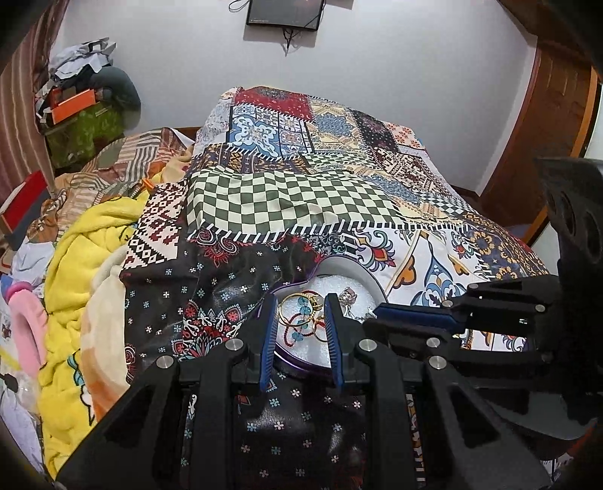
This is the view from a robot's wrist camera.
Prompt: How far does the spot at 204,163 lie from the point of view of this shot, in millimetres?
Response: It's about 381 millimetres away.

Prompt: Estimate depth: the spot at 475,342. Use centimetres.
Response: The spot at 475,342 sits about 17.7 centimetres away.

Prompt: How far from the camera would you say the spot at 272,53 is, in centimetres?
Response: Roughly 100.2 centimetres.

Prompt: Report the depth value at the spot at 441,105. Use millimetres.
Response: It's about 1266 millimetres away.

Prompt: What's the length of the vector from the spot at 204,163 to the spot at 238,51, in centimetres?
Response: Close to 113.7 centimetres.

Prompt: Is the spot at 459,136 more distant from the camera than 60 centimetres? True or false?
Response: true

